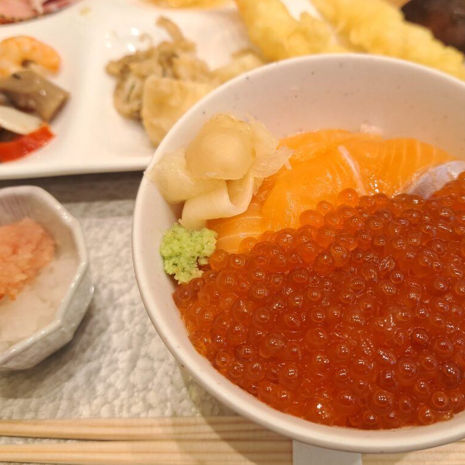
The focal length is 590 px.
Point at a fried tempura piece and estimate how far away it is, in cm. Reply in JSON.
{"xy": [168, 103], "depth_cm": 20.4}
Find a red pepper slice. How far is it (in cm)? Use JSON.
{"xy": [23, 145], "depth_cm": 20.2}
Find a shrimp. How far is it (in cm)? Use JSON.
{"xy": [22, 54], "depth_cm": 22.3}
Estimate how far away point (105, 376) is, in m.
0.161
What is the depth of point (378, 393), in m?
0.117
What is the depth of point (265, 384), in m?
0.120
